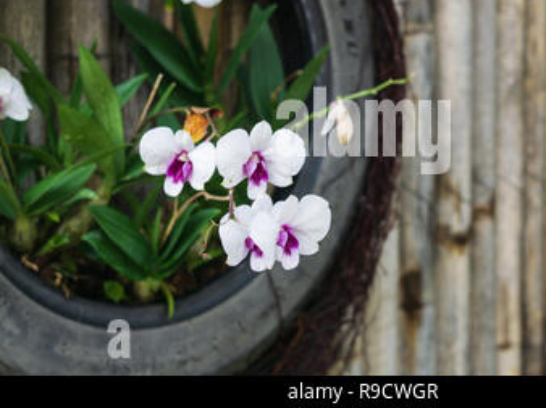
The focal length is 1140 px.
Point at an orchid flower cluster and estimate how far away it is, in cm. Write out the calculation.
Location: (259, 173)
Opposite edges: (155, 128), (319, 242)
Size in pixels = √((319 − 155)² + (242 − 128)²) = 200 px
Physical size ≈ 11.9 cm
Depth = focal length × physical size / size in pixels = 1140 × 11.9 / 200 = 67.8 cm
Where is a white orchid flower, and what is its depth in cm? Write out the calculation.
Location: (259, 158)
Opposite edges: (217, 163), (304, 152)
Size in pixels = √((304 − 217)² + (163 − 152)²) = 88 px
Physical size ≈ 5.3 cm
Depth = focal length × physical size / size in pixels = 1140 × 5.3 / 88 = 68.7 cm
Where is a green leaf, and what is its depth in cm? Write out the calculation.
Location: (102, 102)
Opposite edges: (83, 47), (123, 168)
Size in pixels = √((123 − 83)² + (168 − 47)²) = 127 px
Physical size ≈ 9.1 cm
Depth = focal length × physical size / size in pixels = 1140 × 9.1 / 127 = 81.7 cm
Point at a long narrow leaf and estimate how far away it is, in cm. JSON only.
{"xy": [159, 44], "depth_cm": 90.2}
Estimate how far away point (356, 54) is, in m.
0.971
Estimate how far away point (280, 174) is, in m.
0.688
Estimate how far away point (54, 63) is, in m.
0.929
